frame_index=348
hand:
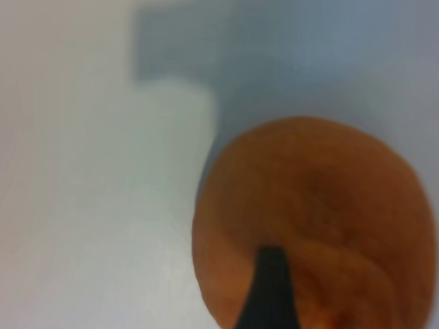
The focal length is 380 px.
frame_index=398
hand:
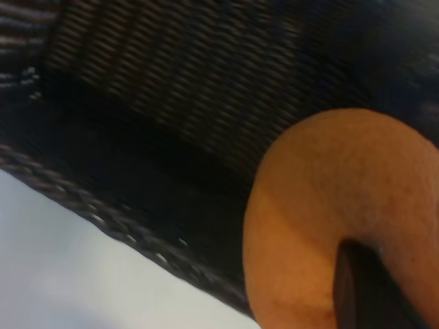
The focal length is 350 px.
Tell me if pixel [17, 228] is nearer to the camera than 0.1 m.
no
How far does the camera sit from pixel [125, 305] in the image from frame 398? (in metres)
Looks like 0.347 m.
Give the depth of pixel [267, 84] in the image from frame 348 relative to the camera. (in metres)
The camera is 0.194 m from pixel [267, 84] in the image from frame 348.
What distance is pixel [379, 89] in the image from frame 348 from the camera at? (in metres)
I'd say 0.193 m.
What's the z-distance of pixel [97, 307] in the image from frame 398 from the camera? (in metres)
Around 0.347 m.
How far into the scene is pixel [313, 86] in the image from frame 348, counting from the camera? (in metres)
That's 0.194 m.
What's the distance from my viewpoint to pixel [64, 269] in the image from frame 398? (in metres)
The depth is 0.340 m.
